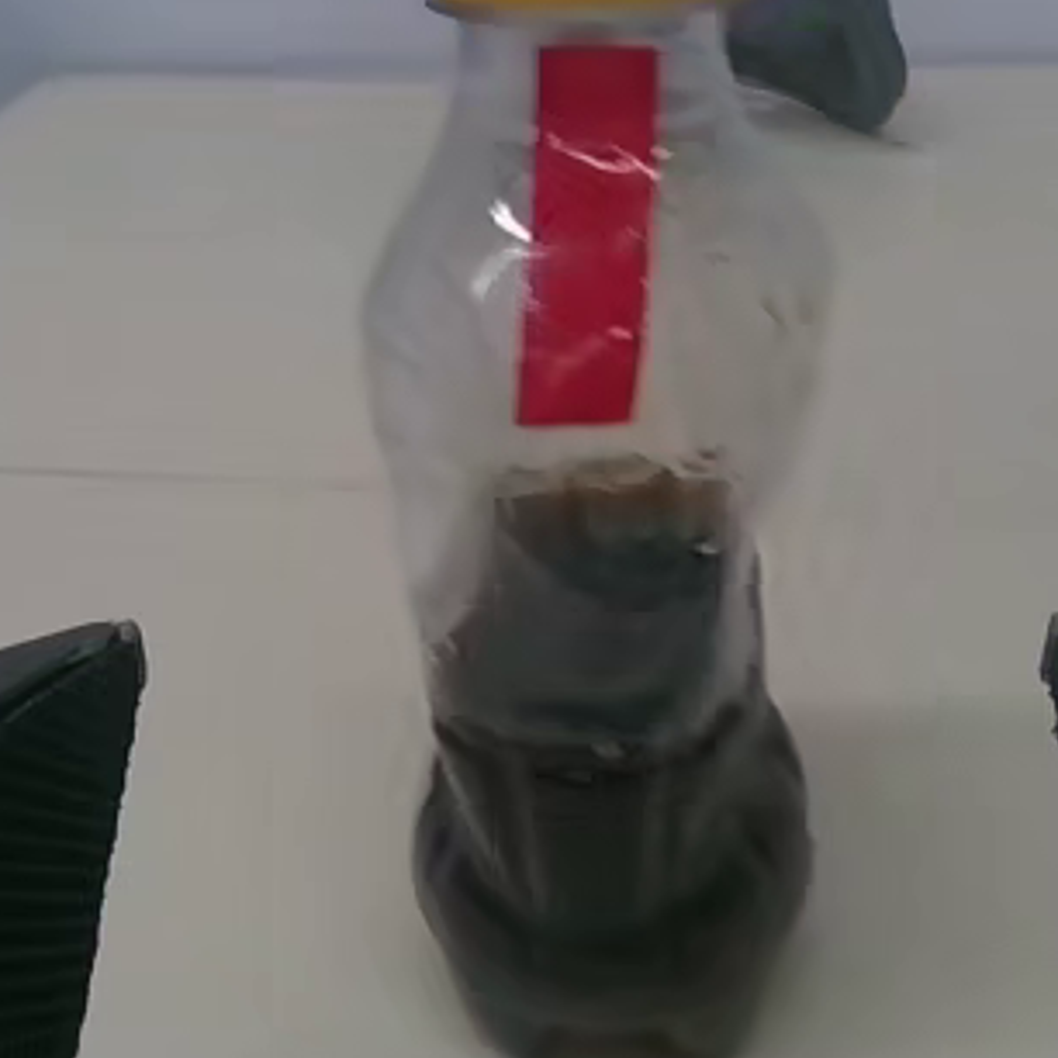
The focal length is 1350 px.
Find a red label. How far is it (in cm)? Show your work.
Location: (582, 337)
Edge pixels: (577, 423), (602, 47)
Size in the image = √((602 − 577)² + (423 − 47)²) = 377 px
Actual size ≈ 3.7 cm
Distance = focal length × actual size / size in the image = 1350 × 3.7 / 377 = 13.2 cm
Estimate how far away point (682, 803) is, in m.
0.166
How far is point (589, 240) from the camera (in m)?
0.135
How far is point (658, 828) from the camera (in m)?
0.166
